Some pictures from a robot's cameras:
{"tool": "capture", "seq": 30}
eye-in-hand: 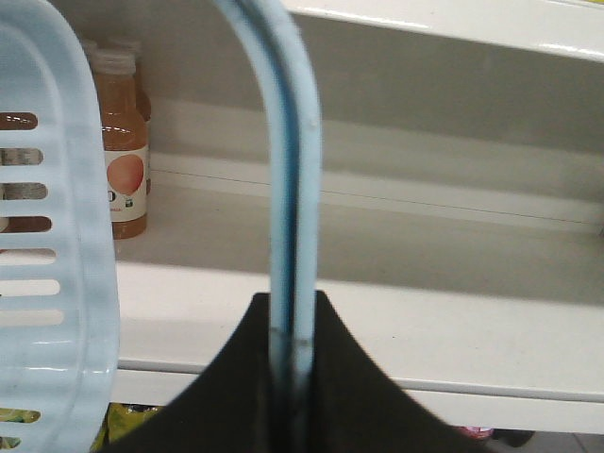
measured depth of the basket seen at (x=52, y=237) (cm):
22
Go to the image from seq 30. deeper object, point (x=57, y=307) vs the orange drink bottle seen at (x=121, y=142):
orange drink bottle seen at (x=121, y=142)
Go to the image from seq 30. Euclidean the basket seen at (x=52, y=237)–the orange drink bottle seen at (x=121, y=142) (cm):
27
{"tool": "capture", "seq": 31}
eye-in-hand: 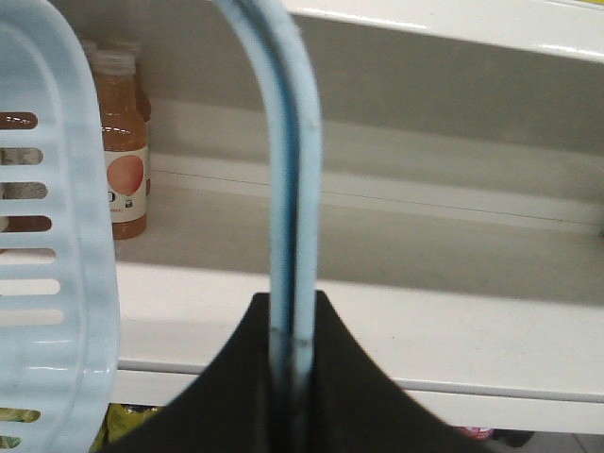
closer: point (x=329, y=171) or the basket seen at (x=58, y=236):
basket seen at (x=58, y=236)
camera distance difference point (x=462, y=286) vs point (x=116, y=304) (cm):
30
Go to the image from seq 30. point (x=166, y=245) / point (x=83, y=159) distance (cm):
27
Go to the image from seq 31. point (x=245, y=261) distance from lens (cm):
51
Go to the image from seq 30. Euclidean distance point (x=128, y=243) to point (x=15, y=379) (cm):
26
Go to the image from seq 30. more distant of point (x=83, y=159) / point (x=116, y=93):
point (x=116, y=93)
